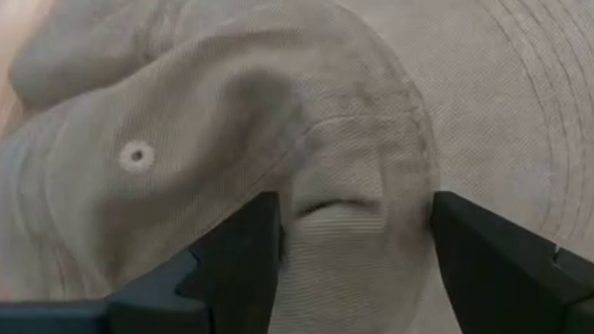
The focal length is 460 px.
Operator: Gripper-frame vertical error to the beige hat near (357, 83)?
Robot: 1.2 inches up
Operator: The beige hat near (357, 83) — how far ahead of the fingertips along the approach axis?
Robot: 0.4 inches
